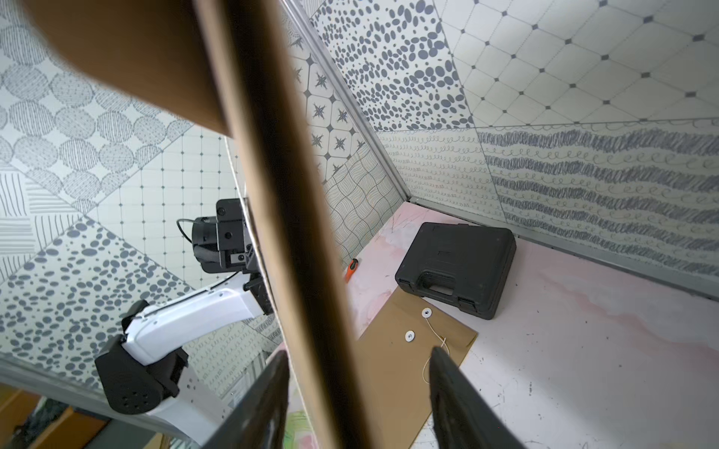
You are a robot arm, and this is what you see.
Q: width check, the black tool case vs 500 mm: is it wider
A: no
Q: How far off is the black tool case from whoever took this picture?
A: 565 mm
